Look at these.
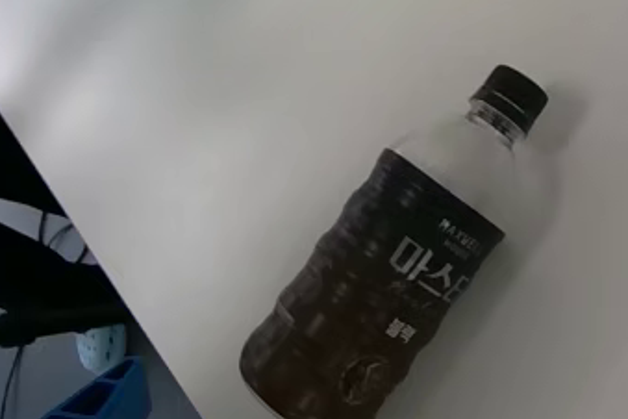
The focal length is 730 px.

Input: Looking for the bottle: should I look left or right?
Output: right
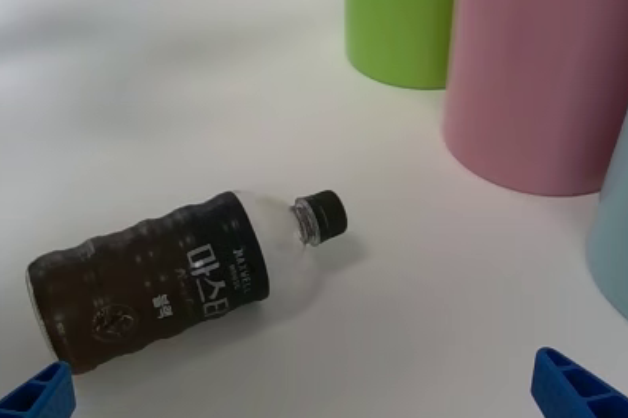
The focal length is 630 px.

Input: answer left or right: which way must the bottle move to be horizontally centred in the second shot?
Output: right
